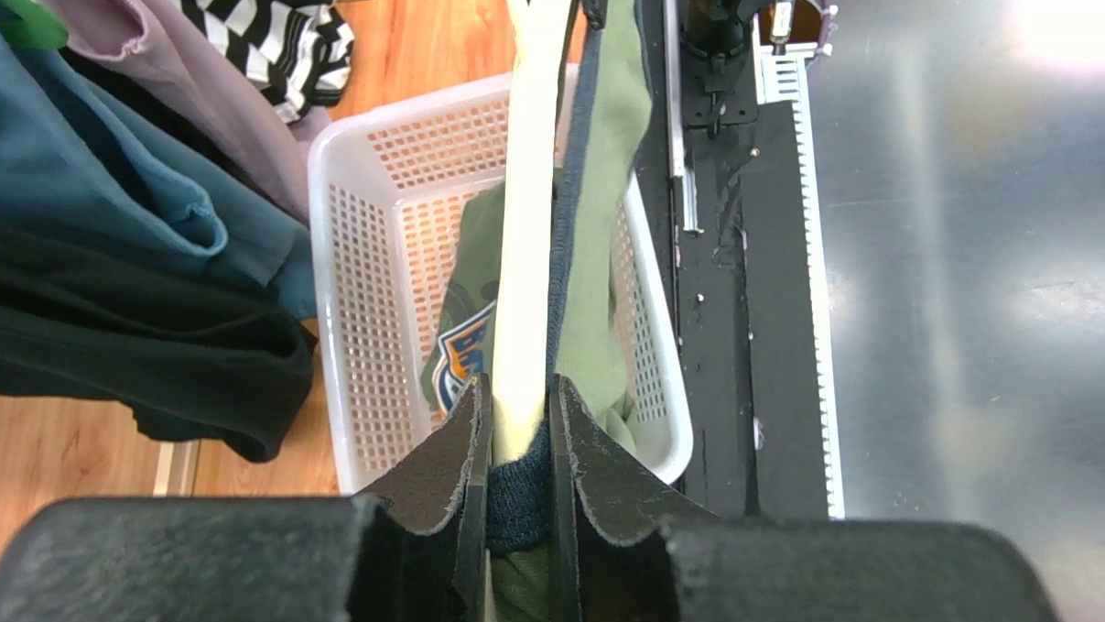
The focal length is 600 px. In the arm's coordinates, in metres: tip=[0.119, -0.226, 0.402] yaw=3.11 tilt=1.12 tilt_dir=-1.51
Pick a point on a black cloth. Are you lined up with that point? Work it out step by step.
Black cloth: pixel (69, 323)
Where the gripper would land if it went straight down: (524, 394)
Offset right in the picture ≈ -0.220 m
Offset up in the picture ≈ 0.039 m
Picture right, in the arm's axes = (cos(yaw), sin(yaw)) = (cos(3.11), sin(3.11)) = (-1.000, 0.032)
Picture up, in the arm's axes = (-sin(yaw), cos(yaw)) = (-0.032, -1.000)
Move = offset right × picture right + offset up × picture up = -0.220 × (-1.000, 0.032) + 0.039 × (-0.032, -1.000) = (0.219, -0.046) m
Target = tip + move = (0.119, -0.226) + (0.219, -0.046) = (0.338, -0.272) m
Distance to move = √(0.219² + (-0.046)²) = 0.224 m
Lined up (within 0.02 m)? 0.224 ≥ 0.02, so no
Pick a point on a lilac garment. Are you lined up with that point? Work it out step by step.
Lilac garment: pixel (130, 32)
Where the gripper would land if it went straight down: (524, 394)
Offset right in the picture ≈ -0.243 m
Offset up in the picture ≈ 0.211 m
Picture right, in the arm's axes = (cos(yaw), sin(yaw)) = (cos(3.11), sin(3.11)) = (-1.000, 0.032)
Picture up, in the arm's axes = (-sin(yaw), cos(yaw)) = (-0.032, -1.000)
Move = offset right × picture right + offset up × picture up = -0.243 × (-1.000, 0.032) + 0.211 × (-0.032, -1.000) = (0.236, -0.219) m
Target = tip + move = (0.119, -0.226) + (0.236, -0.219) = (0.355, -0.445) m
Distance to move = √(0.236² + (-0.219)²) = 0.322 m
Lined up (within 0.02 m)? 0.322 ≥ 0.02, so no
